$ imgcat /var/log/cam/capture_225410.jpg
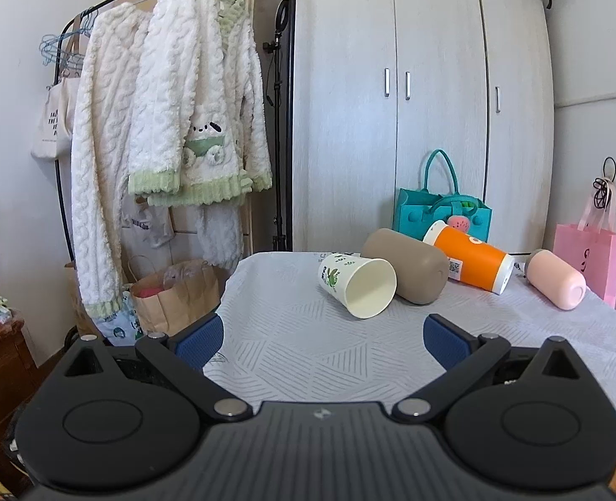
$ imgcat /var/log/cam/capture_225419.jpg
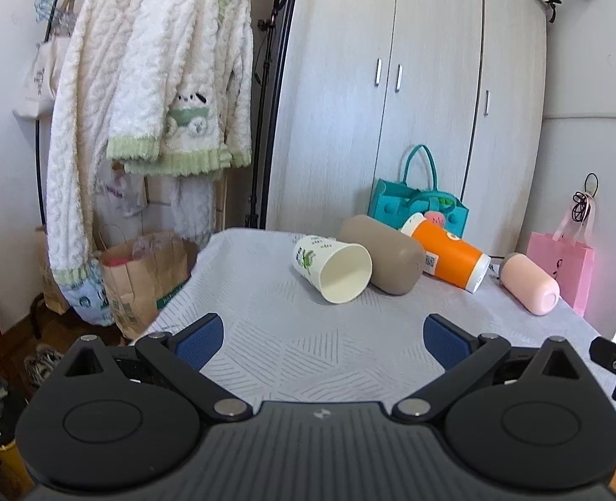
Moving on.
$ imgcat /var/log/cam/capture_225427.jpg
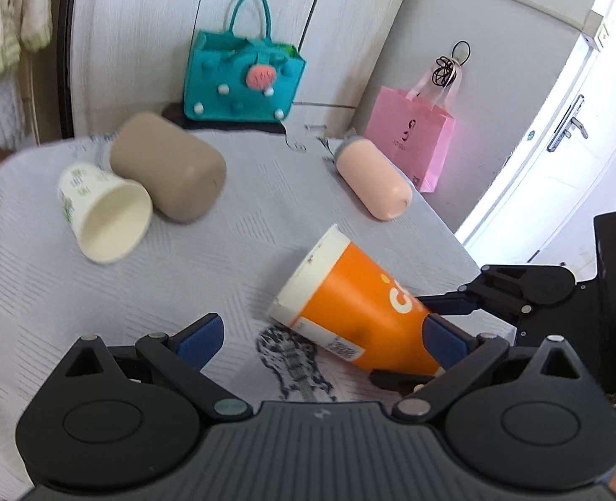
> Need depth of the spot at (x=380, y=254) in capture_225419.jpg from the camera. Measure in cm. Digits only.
35.5
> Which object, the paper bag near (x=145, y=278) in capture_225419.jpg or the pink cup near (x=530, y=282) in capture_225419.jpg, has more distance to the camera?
paper bag
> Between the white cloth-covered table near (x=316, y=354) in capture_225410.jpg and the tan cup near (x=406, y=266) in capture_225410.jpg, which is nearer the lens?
white cloth-covered table
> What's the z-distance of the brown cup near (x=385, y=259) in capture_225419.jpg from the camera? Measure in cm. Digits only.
34.8
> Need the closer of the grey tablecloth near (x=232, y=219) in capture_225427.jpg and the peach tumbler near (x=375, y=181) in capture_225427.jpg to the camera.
grey tablecloth
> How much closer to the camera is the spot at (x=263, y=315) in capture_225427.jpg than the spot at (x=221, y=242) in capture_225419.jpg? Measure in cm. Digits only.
17.8
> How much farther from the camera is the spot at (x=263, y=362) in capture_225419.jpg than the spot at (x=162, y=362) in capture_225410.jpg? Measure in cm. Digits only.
15.8
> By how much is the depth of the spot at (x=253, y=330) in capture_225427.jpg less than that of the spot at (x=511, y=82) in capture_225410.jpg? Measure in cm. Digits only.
60.5
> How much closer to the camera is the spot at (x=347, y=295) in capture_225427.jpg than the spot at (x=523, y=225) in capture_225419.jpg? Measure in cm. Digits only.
88.6
